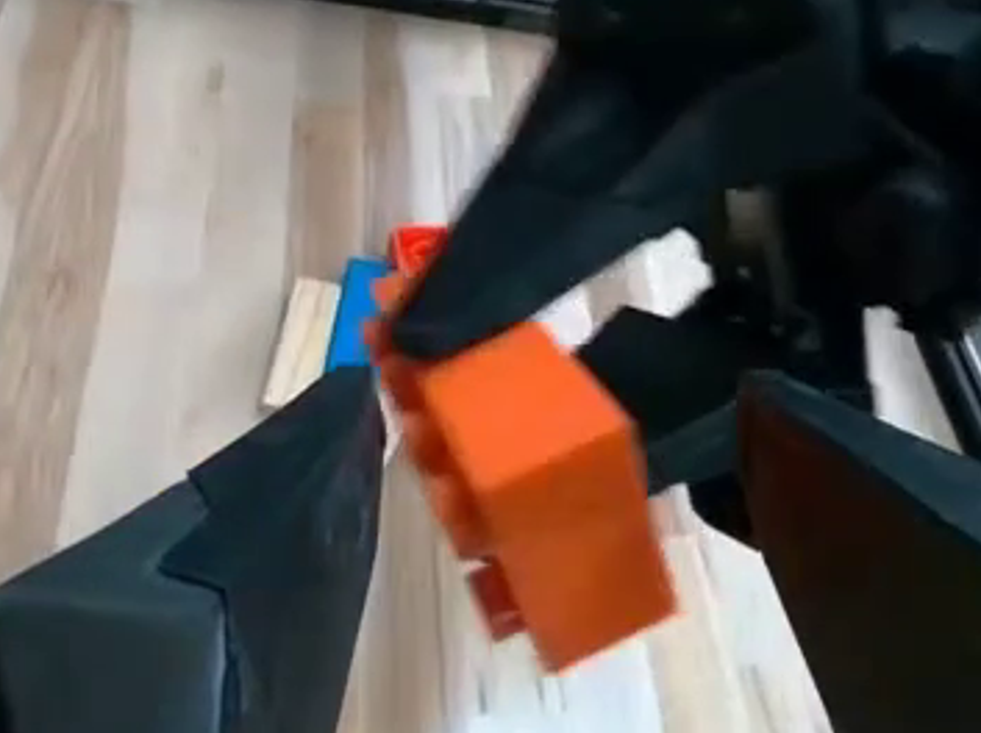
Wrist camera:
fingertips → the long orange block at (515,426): 0.8 centimeters
